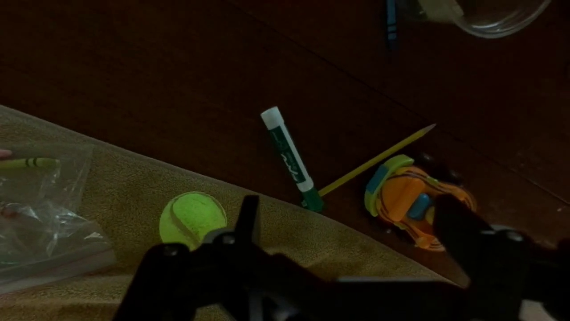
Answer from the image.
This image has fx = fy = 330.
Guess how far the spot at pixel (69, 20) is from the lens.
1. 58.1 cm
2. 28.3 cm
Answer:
2
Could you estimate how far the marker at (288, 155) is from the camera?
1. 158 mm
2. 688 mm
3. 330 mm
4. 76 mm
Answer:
3
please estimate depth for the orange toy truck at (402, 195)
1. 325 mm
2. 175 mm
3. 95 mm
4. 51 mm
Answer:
1
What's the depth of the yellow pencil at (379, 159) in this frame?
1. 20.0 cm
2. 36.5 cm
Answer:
2
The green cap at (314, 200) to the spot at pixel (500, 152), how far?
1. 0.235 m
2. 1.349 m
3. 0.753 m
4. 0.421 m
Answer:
1
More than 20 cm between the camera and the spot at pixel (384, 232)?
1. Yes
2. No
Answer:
1
